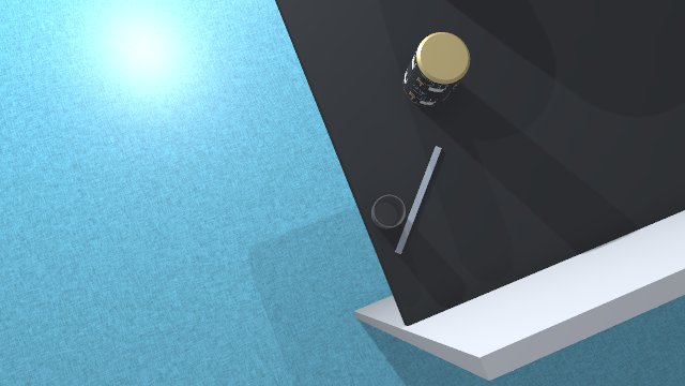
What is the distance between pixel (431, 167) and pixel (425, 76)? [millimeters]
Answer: 148
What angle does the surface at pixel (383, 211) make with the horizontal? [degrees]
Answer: 0
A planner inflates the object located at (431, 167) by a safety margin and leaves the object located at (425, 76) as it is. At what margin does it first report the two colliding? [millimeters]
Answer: 61
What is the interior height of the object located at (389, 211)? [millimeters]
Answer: 42
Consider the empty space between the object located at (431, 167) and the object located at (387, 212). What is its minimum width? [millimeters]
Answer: 14
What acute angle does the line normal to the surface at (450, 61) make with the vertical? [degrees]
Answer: 0
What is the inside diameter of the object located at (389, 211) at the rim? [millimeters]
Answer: 43
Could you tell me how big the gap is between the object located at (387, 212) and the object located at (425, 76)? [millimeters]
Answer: 153
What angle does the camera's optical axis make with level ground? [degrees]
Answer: 80
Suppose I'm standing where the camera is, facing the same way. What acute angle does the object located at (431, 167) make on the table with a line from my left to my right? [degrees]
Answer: 68
